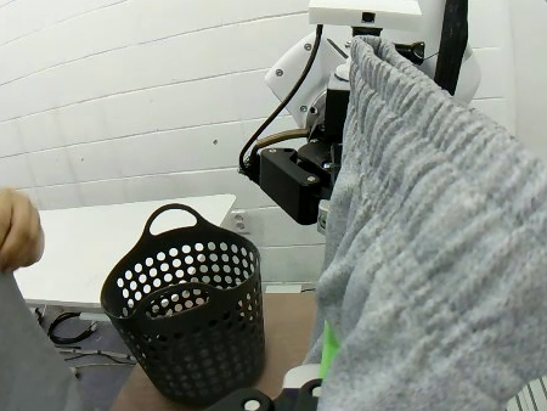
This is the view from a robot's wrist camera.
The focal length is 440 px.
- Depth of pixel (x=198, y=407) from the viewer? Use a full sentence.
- Pixel (x=198, y=407) has a depth from the camera of 2.0 feet.
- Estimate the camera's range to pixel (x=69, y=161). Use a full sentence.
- The camera is separated from pixel (x=69, y=161) by 6.6 feet.
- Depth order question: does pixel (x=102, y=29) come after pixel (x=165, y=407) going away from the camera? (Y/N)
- Y.
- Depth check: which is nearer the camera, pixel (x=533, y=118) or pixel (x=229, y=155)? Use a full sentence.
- Looking at pixel (x=533, y=118) and pixel (x=229, y=155), the camera sits closer to pixel (x=533, y=118).
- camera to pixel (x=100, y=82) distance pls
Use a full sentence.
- From the viewpoint of this photo, pixel (x=100, y=82) is 6.0 feet away.
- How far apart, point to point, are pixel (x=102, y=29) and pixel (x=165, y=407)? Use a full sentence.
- Measured in 3D, the distance from pixel (x=102, y=29) to pixel (x=165, y=407) is 5.4 feet.
